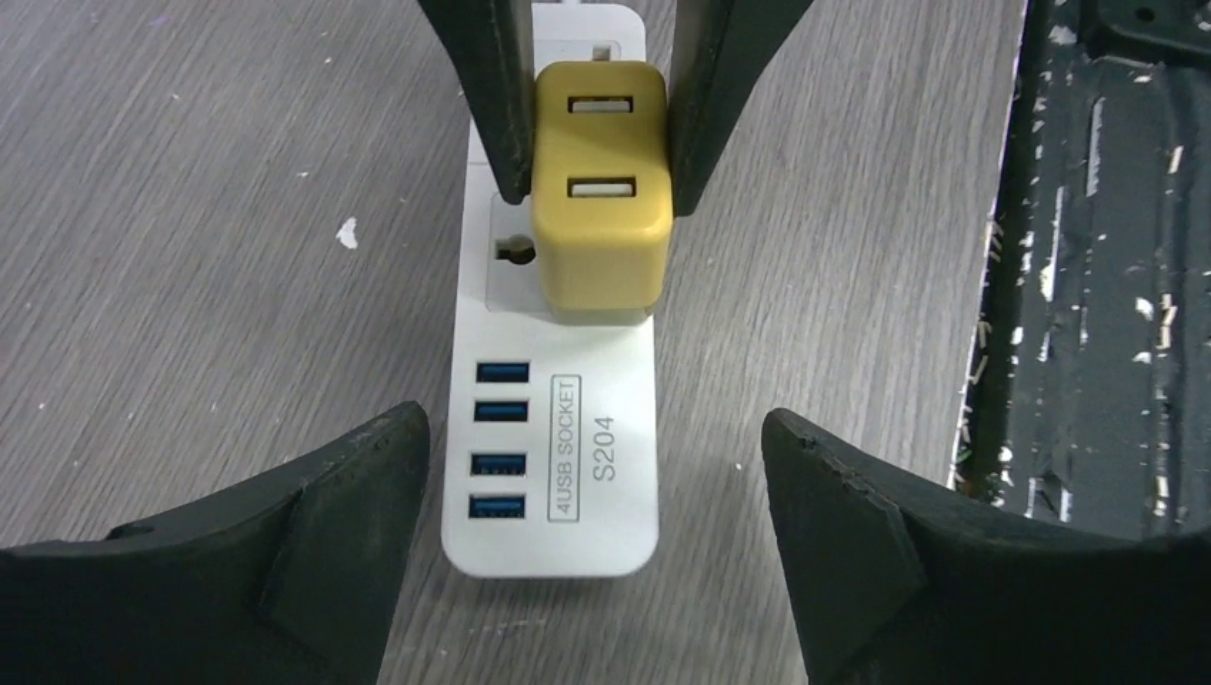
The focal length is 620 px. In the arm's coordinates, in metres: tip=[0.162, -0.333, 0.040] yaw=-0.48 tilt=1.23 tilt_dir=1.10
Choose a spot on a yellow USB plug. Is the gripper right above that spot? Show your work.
Yellow USB plug: at (603, 181)
Going straight down, the gripper lands at: (594, 420)
Offset right in the picture ≈ 0.002 m
Offset up in the picture ≈ 0.031 m
Picture right, in the arm's axes = (cos(yaw), sin(yaw)) = (cos(-0.48), sin(-0.48)) = (0.887, -0.462)
Picture up, in the arm's axes = (-sin(yaw), cos(yaw)) = (0.462, 0.887)
Move = offset right × picture right + offset up × picture up = 0.002 × (0.887, -0.462) + 0.031 × (0.462, 0.887) = (0.016, 0.027) m
New position = tip + move = (0.162, -0.333) + (0.016, 0.027) = (0.178, -0.306) m
Distance to move = √(0.016² + 0.027²) = 0.031 m
Lined up (within 0.02 m)? 0.031 ≥ 0.02, so no
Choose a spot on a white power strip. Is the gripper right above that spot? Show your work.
White power strip: at (549, 495)
Going straight down, the gripper lands at: (594, 420)
Offset right in the picture ≈ -0.010 m
Offset up in the picture ≈ -0.019 m
Picture right, in the arm's axes = (cos(yaw), sin(yaw)) = (cos(-0.48), sin(-0.48)) = (0.887, -0.462)
Picture up, in the arm's axes = (-sin(yaw), cos(yaw)) = (0.462, 0.887)
Move = offset right × picture right + offset up × picture up = -0.010 × (0.887, -0.462) + (-0.019) × (0.462, 0.887) = (-0.018, -0.012) m
New position = tip + move = (0.162, -0.333) + (-0.018, -0.012) = (0.144, -0.345) m
Distance to move = √((-0.018)² + (-0.012)²) = 0.022 m
Lined up (within 0.02 m)? 0.022 ≥ 0.02, so no
